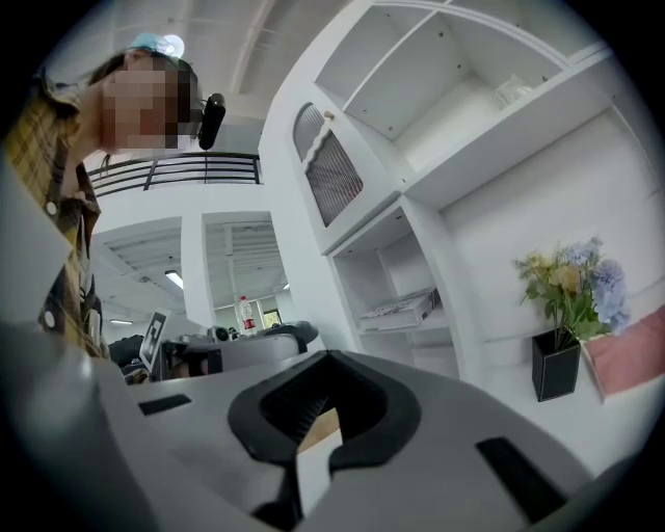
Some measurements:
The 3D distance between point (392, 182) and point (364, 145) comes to 11.3 cm.
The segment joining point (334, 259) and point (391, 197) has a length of 24.8 cm.
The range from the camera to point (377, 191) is 28.5 cm.
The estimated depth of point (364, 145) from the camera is 28.5 cm.
